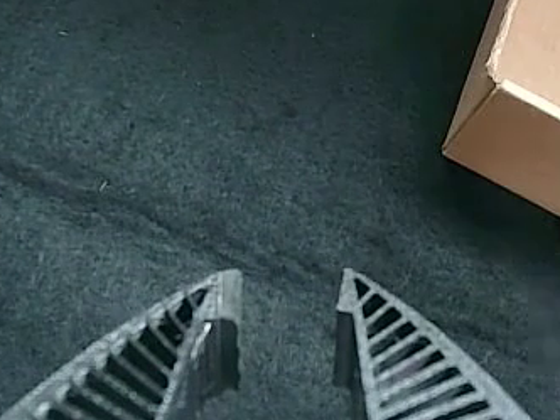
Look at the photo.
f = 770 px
farther from camera (the point at (461, 122) vs the point at (107, 311)):
The point at (461, 122).
the point at (358, 176) range from camera:
22 centimeters.
the point at (452, 260) depth value:
22 centimeters.
